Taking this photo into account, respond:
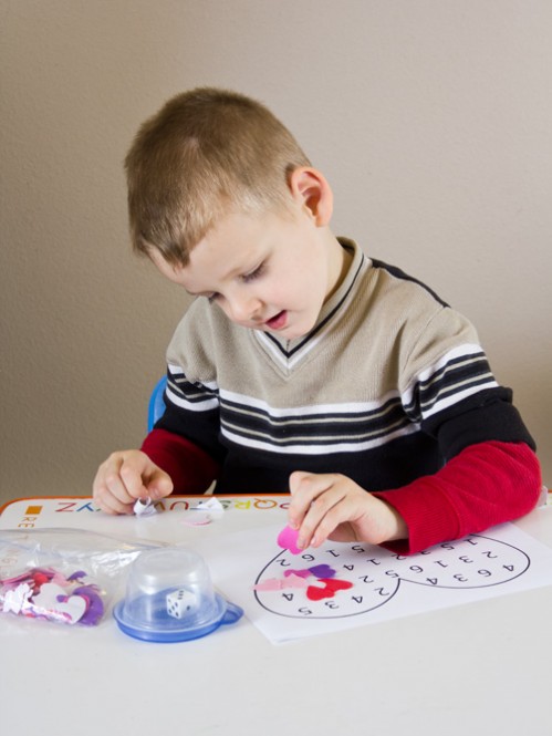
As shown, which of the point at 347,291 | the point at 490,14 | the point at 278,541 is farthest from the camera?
the point at 490,14

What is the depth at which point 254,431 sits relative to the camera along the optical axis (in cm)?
103

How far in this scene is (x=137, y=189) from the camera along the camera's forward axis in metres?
0.83

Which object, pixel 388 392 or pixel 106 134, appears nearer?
pixel 388 392

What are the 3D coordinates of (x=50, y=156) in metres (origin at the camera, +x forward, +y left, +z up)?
(1.65, 0.40, 0.38)

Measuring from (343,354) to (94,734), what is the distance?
54cm

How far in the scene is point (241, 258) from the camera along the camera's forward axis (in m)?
0.79

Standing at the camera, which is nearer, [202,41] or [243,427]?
[243,427]

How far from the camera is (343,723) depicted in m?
0.48

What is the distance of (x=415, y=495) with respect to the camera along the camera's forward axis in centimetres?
76

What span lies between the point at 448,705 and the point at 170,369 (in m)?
0.67

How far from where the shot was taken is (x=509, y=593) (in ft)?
2.08

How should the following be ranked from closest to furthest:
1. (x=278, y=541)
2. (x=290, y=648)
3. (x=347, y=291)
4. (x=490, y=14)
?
(x=290, y=648) < (x=278, y=541) < (x=347, y=291) < (x=490, y=14)

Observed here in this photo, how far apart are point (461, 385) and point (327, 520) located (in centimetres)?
24

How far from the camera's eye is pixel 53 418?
1.76m

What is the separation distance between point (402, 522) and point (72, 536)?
0.26 meters

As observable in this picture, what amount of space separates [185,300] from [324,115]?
0.42m

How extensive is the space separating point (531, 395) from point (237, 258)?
1.12m

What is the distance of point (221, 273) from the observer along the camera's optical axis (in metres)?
0.79

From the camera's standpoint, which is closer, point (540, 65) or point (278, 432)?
point (278, 432)

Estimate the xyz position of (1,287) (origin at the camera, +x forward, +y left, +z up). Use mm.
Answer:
(1698, 503, 148)

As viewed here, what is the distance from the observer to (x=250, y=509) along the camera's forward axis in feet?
2.80

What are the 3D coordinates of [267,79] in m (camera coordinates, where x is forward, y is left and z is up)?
(1.63, 0.02, 0.51)
